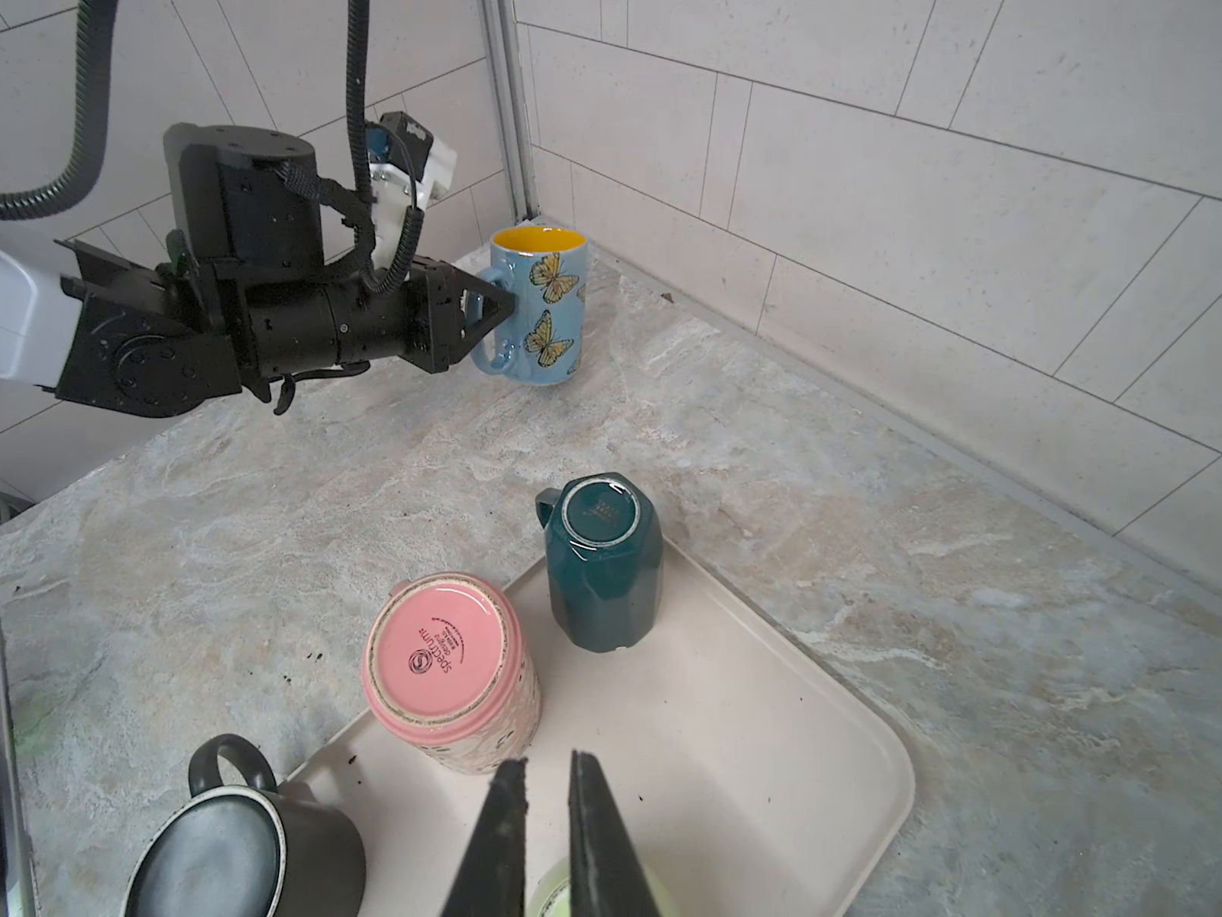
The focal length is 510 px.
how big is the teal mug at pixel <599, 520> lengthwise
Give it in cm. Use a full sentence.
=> The actual length of the teal mug at pixel <599, 520> is close to 12.1 centimeters.
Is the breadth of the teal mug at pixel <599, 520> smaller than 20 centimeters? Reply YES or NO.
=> YES.
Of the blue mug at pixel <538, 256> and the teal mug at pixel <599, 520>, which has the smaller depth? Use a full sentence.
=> Of the blue mug at pixel <538, 256> and the teal mug at pixel <599, 520>, nearest the camera position is the teal mug.
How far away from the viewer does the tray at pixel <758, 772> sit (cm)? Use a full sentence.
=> The z-distance from the camera to the tray at pixel <758, 772> is 32.3 centimeters.
